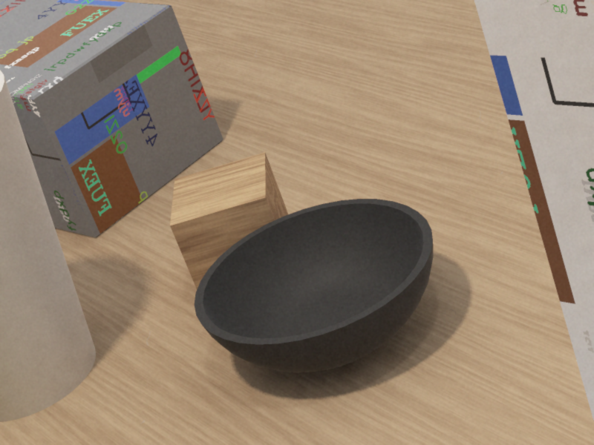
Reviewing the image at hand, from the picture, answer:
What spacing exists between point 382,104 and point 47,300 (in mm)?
194

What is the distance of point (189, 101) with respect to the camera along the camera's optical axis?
65.3cm

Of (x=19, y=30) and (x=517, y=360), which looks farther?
(x=19, y=30)

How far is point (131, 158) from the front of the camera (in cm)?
63.5

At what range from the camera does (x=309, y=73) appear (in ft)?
2.301

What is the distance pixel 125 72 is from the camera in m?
0.627

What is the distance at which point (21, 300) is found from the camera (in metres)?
0.509

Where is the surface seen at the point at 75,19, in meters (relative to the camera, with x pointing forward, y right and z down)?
(0.659, -0.094, -0.087)

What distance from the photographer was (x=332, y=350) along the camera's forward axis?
47.1 cm

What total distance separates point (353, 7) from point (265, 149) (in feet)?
0.438

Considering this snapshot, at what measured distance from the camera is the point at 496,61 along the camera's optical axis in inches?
9.48

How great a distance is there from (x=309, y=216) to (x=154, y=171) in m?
0.130

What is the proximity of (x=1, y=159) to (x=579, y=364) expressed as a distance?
0.268m

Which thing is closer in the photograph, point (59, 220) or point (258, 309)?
point (258, 309)

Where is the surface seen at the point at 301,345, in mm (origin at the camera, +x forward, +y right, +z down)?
(467, 1, 37)

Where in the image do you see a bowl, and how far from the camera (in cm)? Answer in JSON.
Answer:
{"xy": [318, 285], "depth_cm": 53.1}

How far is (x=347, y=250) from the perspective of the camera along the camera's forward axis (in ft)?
1.743
